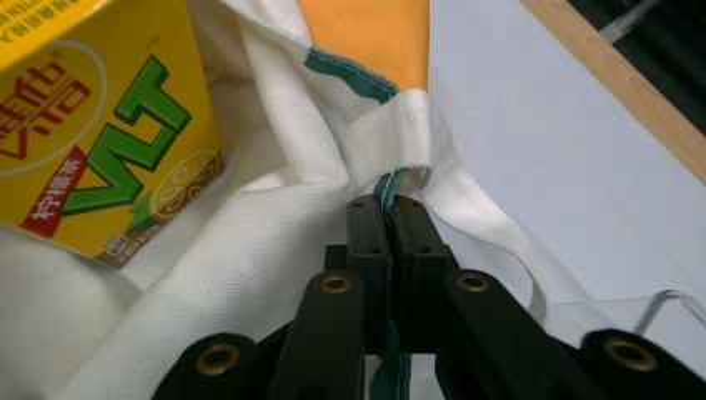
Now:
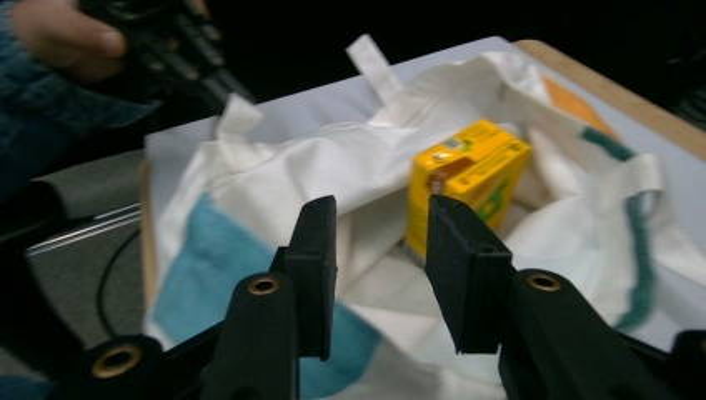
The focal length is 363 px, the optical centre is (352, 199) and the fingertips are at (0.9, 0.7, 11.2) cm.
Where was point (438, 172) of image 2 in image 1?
out of view
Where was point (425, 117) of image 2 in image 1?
out of view
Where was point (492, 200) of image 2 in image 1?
[149, 112]
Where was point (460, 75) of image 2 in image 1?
out of view
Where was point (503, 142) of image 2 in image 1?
out of view
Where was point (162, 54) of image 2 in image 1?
out of view
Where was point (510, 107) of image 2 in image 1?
out of view
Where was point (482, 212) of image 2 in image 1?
[132, 141]
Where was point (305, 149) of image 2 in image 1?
out of view
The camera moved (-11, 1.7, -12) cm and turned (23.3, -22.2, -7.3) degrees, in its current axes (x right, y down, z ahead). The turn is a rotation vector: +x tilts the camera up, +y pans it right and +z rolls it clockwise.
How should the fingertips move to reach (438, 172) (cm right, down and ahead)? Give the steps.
Same point in image 1: out of view, so can't triangulate
Depth by eye ≈ 21.5 cm
Right of the camera = (x - centre x) · depth / focal length = (438 - 352) · 21.5 / 363 = 5.1 cm
Down from the camera = (y - centre y) · depth / focal length = (172 - 199) · 21.5 / 363 = -1.6 cm
Offset = (right, down, depth) - fingertips = (5.1, -1.6, 21.5) - (0.9, 0.7, 11.2) = (4.2, -2.3, 10.3) cm
Would closing now pinch that exact spot? no
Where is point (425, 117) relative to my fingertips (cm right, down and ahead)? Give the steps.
Same point in image 1: out of view, so can't triangulate
Depth by eye ≈ 32.9 cm
Right of the camera = (x - centre x) · depth / focal length = (425 - 352) · 32.9 / 363 = 6.6 cm
Down from the camera = (y - centre y) · depth / focal length = (117 - 199) · 32.9 / 363 = -7.4 cm
Offset = (right, down, depth) - fingertips = (6.6, -7.4, 32.9) - (0.9, 0.7, 11.2) = (5.7, -8.1, 21.7) cm
Would closing now pinch that exact spot? no
